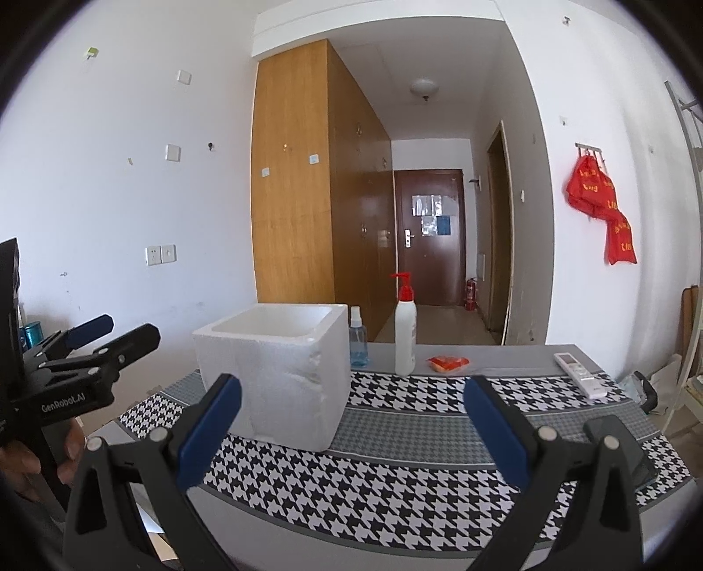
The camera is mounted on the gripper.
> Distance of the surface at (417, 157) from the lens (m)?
3.538 m
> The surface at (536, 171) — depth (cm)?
119.9 cm
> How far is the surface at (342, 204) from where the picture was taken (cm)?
172.1 cm
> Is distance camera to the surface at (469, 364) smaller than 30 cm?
no
